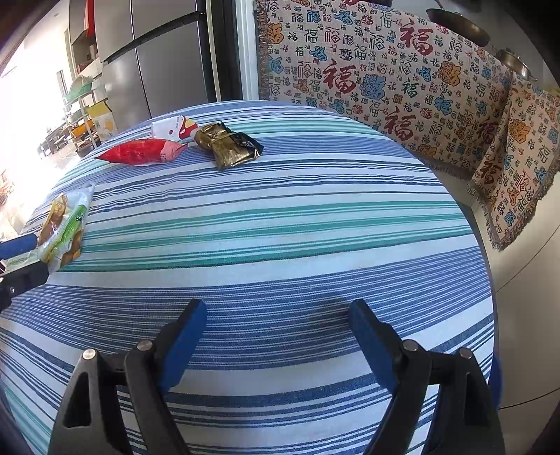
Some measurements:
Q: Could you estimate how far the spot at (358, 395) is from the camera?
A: 0.086 m
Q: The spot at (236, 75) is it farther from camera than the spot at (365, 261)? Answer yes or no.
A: yes
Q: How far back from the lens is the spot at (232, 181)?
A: 0.189 m
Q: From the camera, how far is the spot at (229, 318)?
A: 0.115 m
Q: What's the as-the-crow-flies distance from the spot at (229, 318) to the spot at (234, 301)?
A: 0.011 m
